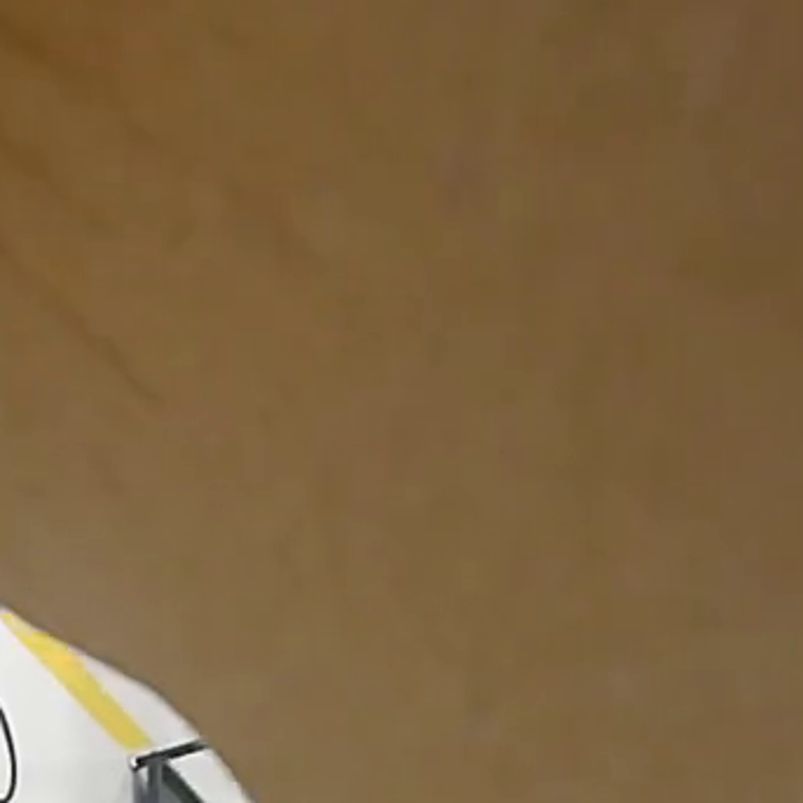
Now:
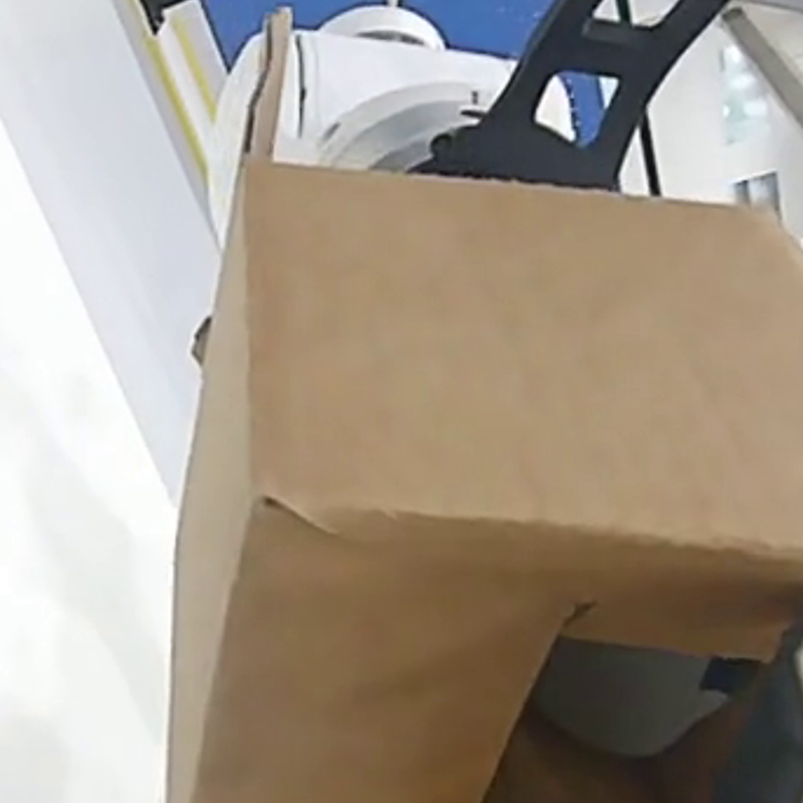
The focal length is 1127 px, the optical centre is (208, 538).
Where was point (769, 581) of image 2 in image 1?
moved
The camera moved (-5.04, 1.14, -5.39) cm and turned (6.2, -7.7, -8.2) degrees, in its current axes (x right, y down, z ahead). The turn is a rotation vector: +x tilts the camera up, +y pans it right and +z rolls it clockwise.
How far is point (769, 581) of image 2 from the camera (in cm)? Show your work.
Match in image 1: it moved, so can't triangulate
Depth: about 11.2 cm
